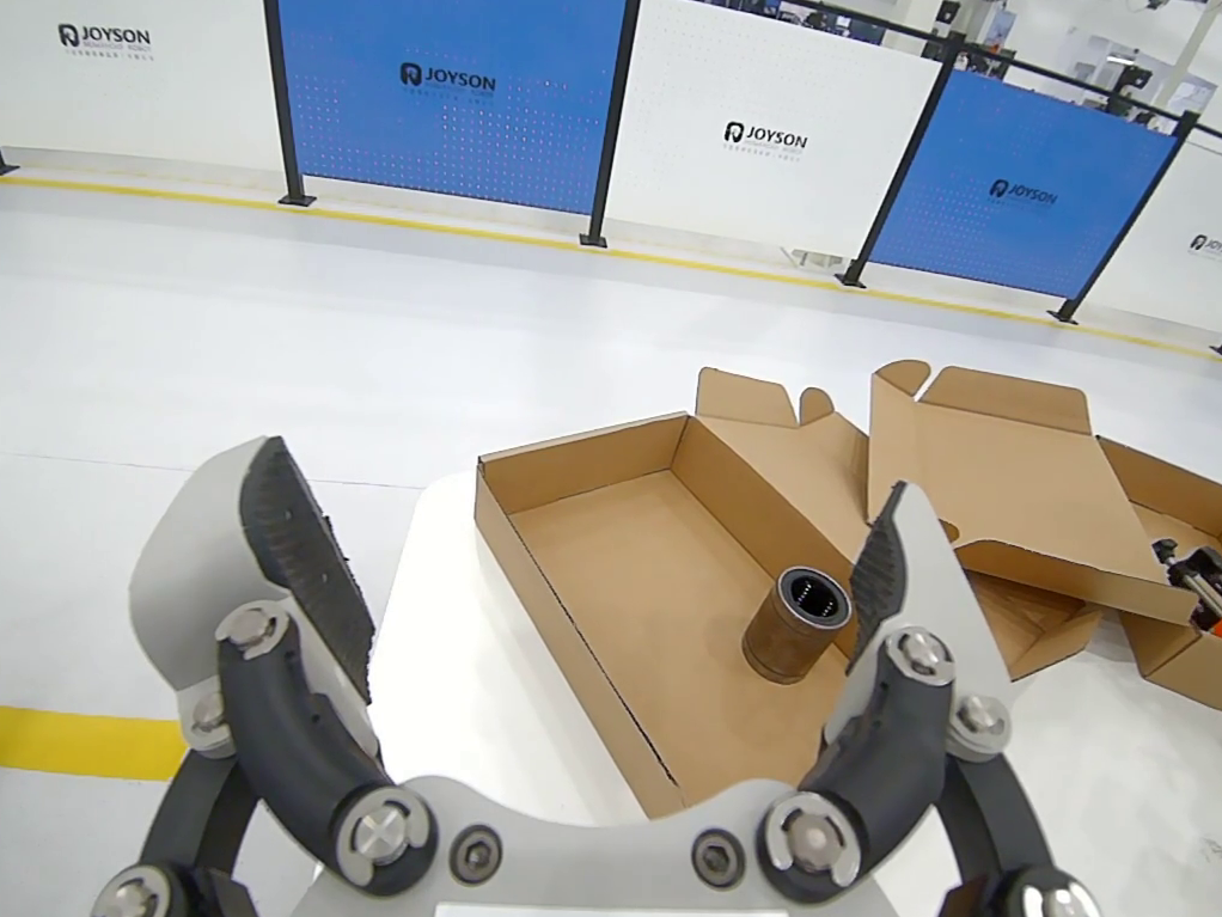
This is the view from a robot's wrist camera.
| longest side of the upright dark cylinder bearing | 3.3 inches |
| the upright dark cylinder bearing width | 1.9 inches |
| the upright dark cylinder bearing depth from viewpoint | 14.4 inches |
